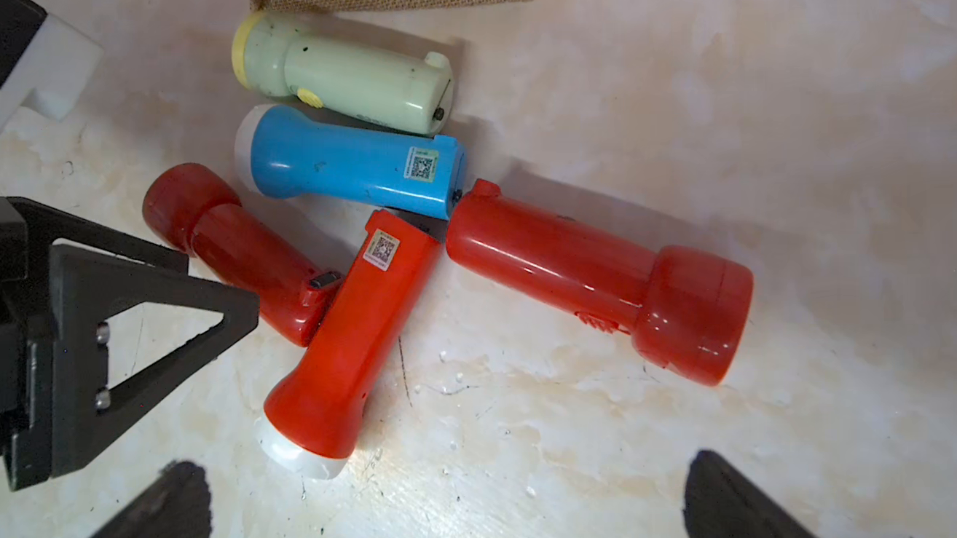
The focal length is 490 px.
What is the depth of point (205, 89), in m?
0.331
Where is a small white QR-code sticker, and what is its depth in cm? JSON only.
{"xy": [384, 244], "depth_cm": 23.7}
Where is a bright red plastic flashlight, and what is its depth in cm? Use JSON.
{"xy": [670, 295], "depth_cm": 18.3}
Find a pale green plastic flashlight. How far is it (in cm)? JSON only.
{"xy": [393, 89], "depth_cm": 24.6}
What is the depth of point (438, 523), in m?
0.236
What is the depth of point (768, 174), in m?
0.215
